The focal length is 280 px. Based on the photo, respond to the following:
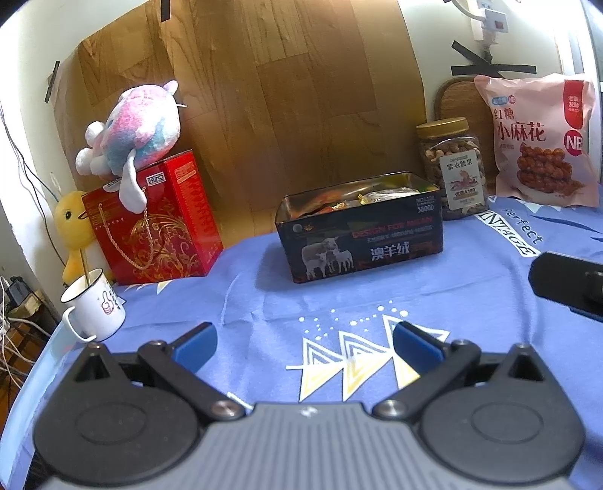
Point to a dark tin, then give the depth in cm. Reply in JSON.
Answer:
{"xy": [361, 233], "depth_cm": 32.1}

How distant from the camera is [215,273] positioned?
1.363ft

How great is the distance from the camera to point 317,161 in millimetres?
465

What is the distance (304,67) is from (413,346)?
43.4 centimetres

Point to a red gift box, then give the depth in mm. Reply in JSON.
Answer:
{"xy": [158, 222], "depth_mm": 388}

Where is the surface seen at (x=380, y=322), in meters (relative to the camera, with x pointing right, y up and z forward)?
(0.069, -0.061, 0.258)

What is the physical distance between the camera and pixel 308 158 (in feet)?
1.52

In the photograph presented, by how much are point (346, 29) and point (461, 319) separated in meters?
0.44

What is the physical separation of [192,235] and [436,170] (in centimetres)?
38.7

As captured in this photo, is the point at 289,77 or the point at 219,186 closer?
the point at 289,77

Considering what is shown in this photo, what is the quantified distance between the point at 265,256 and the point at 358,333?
0.730 feet

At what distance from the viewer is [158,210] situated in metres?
0.38

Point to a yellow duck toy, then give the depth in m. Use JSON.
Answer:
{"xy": [73, 226], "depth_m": 0.377}

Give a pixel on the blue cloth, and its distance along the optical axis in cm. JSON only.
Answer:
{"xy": [264, 301], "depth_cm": 32.6}

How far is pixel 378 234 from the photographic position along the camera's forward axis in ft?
1.05

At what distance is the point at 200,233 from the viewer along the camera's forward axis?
1.413ft

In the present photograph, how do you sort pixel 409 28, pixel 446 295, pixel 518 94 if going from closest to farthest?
pixel 446 295, pixel 518 94, pixel 409 28

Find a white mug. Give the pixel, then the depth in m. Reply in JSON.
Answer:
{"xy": [94, 305], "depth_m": 0.307}

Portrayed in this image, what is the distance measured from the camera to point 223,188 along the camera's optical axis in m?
0.49

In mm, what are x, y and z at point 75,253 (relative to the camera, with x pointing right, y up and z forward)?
(-440, 9, 393)

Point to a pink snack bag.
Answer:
(539, 139)

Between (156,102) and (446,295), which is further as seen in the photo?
(156,102)

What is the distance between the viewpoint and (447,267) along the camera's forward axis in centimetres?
30.0
